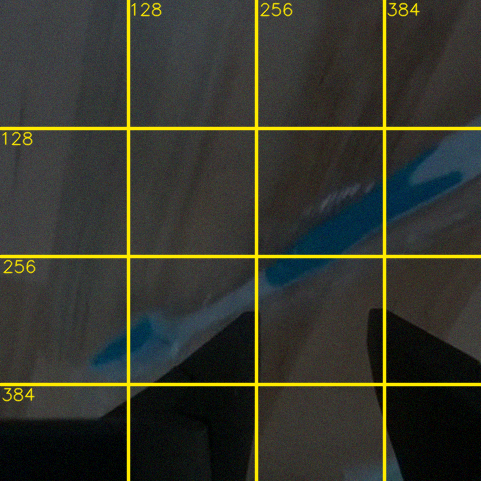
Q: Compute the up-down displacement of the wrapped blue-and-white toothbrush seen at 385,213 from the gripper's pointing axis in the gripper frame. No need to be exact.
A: 1 inch up
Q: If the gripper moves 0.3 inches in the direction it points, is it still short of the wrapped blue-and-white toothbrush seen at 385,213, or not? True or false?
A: true
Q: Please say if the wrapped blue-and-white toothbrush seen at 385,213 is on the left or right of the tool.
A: right
